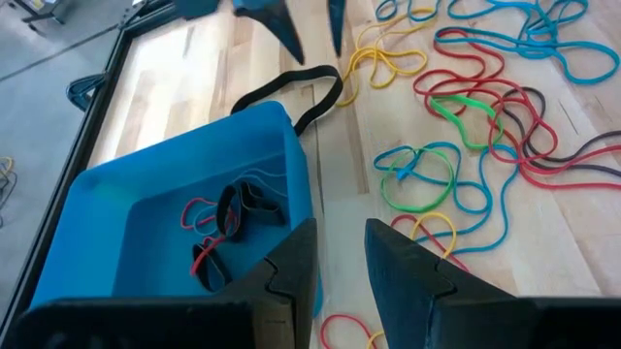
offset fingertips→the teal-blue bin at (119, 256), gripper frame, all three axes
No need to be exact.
229 mm left, 148 mm down, 202 mm forward
